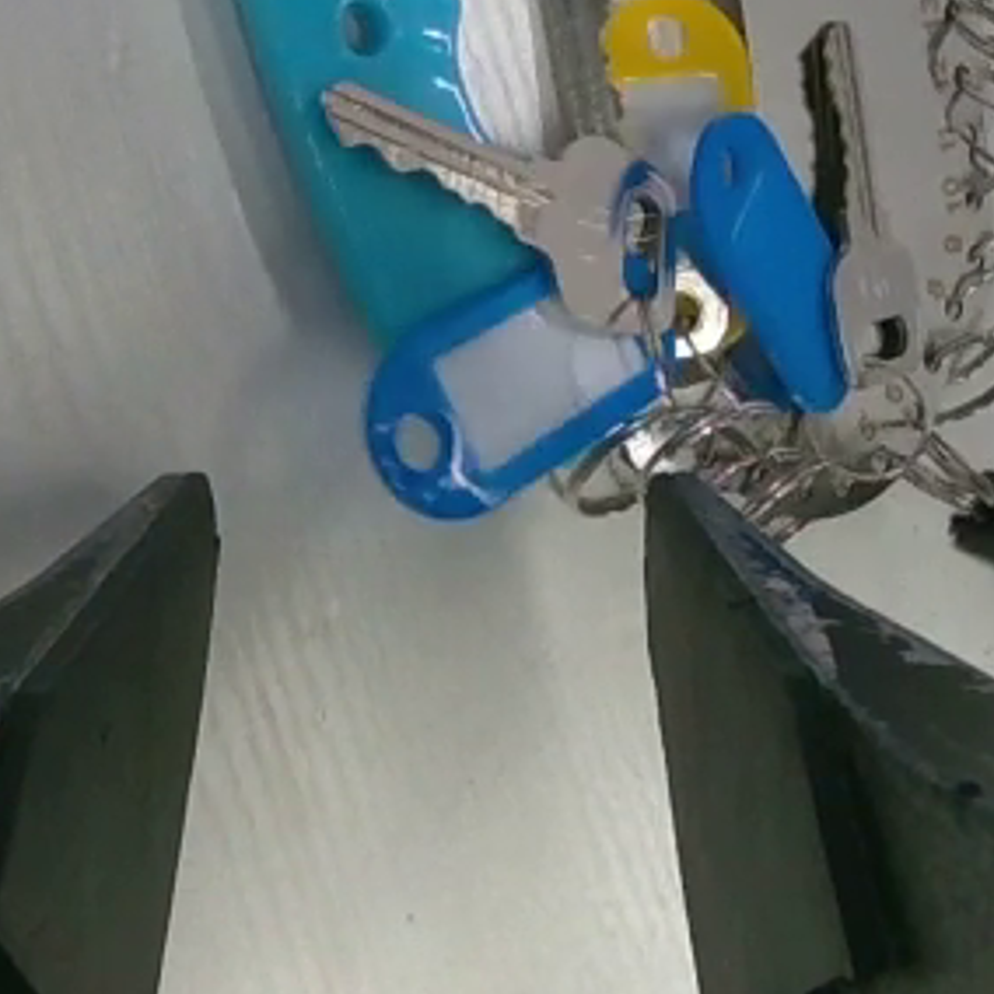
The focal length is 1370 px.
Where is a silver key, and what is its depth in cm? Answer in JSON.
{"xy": [880, 292], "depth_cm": 20.4}
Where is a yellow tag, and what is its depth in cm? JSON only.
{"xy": [670, 33], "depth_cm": 18.6}
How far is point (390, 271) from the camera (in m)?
0.158
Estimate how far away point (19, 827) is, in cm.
8.0
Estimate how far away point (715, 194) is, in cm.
17.7
